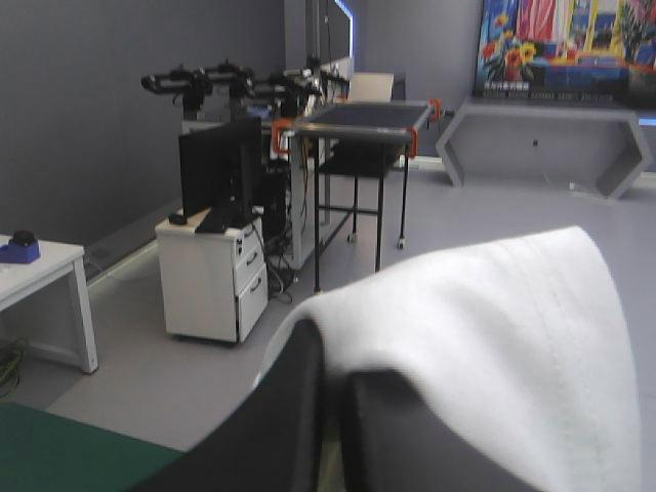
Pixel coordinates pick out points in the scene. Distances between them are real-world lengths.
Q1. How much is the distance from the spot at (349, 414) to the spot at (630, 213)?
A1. Estimated: 4.67 m.

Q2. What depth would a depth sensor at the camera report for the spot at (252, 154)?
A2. Depth: 2.73 m.

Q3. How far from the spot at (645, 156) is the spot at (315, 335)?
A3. Around 4.53 m.

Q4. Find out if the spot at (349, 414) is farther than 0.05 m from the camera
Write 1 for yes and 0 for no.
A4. 1

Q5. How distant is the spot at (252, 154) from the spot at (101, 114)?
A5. Straight line: 1.14 m.

